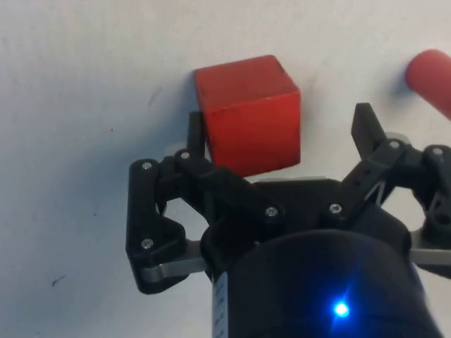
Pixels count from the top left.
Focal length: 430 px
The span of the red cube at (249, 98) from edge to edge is 0.050 m.
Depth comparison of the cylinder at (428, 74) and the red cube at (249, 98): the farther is the cylinder.
